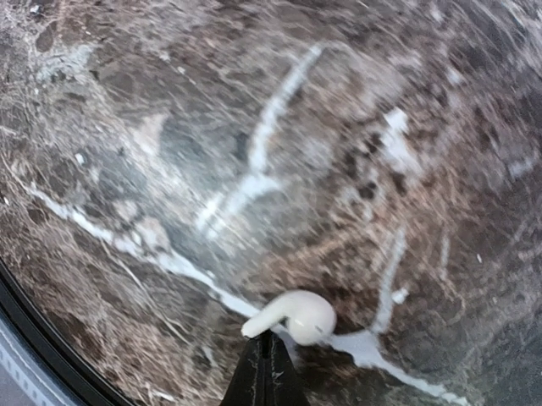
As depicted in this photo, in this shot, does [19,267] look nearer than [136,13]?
No

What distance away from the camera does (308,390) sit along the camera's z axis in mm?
96

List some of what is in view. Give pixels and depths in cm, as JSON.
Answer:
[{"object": "white earbud", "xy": [296, 316], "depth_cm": 8.4}]

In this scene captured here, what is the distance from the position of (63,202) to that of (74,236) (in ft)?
0.051

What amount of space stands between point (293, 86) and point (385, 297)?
0.071 metres

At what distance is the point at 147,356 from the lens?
110 millimetres

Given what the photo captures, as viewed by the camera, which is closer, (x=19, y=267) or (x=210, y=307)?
(x=210, y=307)

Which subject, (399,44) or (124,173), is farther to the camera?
(124,173)

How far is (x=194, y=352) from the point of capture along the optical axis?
10.3 cm

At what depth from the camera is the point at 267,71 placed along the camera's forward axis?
0.265 ft

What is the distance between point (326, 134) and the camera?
81 millimetres

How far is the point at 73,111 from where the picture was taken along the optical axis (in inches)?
3.84

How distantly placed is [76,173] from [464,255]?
14.6 centimetres

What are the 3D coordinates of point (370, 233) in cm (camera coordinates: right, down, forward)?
(3.2, 0.9, 8.3)

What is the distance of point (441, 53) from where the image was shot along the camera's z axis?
69mm

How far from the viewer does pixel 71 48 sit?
0.307 ft

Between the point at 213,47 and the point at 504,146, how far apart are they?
0.323ft

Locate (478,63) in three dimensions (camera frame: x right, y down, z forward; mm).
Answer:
(68, -44, 66)
